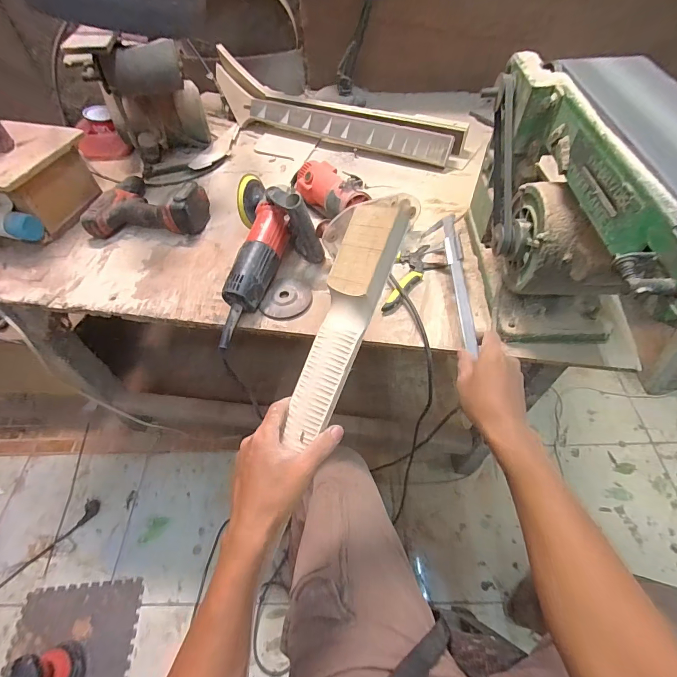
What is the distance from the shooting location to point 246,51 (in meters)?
1.02

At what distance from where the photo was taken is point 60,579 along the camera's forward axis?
0.97 metres

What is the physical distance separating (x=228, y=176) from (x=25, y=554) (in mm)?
1160

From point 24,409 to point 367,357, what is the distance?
1204mm

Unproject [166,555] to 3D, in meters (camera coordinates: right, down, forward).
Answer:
(-0.486, 0.613, 1.022)

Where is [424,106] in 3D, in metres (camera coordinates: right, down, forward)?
(0.235, -0.631, 0.985)

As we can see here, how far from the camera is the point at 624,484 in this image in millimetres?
1058

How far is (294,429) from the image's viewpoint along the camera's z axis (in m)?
0.40

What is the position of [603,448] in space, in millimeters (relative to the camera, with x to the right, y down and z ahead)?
(814, 337, 1111)

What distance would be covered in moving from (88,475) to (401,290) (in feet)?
3.80

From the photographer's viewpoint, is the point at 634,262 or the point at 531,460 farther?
the point at 531,460

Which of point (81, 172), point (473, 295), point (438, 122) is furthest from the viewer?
point (438, 122)

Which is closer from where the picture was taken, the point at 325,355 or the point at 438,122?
the point at 325,355

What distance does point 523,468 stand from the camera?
1.173 ft

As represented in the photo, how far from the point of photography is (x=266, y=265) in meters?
0.56

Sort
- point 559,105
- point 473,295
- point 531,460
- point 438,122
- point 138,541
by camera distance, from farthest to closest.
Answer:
1. point 138,541
2. point 438,122
3. point 473,295
4. point 559,105
5. point 531,460

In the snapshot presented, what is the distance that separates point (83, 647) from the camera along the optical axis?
2.870ft

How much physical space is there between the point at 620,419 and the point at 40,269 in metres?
1.58

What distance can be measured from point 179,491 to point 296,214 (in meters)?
0.95

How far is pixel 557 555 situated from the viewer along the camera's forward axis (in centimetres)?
31.5

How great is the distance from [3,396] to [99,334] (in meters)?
0.40

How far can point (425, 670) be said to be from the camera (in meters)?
0.43

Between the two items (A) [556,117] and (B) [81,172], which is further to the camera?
(B) [81,172]
